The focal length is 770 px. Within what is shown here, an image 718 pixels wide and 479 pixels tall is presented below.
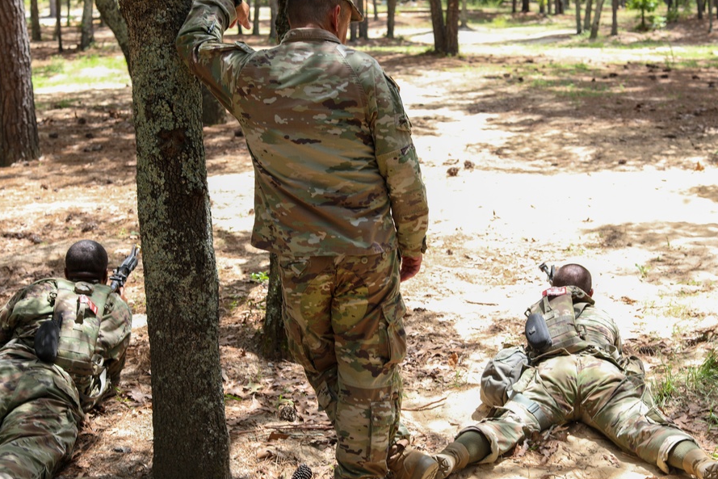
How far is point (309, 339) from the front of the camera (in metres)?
3.20

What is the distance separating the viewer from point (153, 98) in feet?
10.2

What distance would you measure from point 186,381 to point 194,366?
0.08 meters

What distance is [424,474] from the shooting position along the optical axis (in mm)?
3249

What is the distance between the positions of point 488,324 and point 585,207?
3.01 meters

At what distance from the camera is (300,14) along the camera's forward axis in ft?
9.91

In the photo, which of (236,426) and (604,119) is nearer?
(236,426)

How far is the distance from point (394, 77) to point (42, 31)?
94.7 feet

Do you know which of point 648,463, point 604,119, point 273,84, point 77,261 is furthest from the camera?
point 604,119

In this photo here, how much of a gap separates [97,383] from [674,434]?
10.4ft

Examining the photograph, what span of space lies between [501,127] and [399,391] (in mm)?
9455

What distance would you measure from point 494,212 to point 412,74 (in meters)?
10.2

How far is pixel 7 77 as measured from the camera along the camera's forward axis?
10.5 m

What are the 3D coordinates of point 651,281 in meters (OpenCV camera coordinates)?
(2.43, 0.35, 6.31)

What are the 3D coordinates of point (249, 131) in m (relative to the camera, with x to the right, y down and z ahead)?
(-0.44, -0.43, 3.08)

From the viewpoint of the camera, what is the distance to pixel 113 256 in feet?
23.1

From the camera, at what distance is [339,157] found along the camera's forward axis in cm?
298

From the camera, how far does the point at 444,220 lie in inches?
316

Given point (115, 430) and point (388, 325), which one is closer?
point (388, 325)

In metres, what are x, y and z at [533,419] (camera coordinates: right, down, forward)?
(0.94, 0.97, 4.10)

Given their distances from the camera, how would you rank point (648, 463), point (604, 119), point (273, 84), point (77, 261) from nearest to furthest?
point (273, 84), point (648, 463), point (77, 261), point (604, 119)

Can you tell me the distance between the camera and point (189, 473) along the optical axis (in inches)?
138

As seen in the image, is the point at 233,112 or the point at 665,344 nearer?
the point at 233,112
